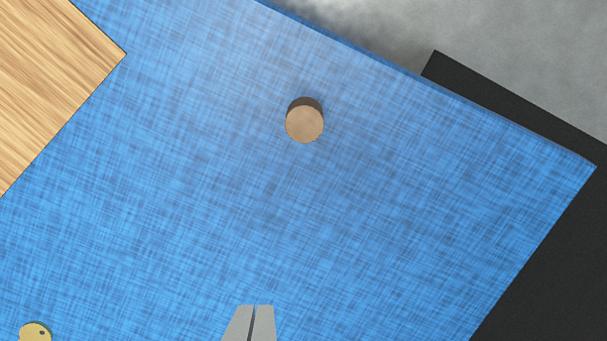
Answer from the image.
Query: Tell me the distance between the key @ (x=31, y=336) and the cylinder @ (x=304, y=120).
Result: The distance is about 26.4 centimetres.
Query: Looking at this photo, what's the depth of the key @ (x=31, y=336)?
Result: Depth: 36.1 centimetres.
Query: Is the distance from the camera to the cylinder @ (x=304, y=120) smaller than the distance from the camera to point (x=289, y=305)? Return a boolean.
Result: true
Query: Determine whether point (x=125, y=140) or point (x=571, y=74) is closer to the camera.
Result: It looks like point (x=125, y=140) is nearer.
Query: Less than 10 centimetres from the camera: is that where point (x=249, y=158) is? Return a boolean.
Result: false
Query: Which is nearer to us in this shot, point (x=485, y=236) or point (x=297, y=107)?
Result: Point (x=297, y=107).
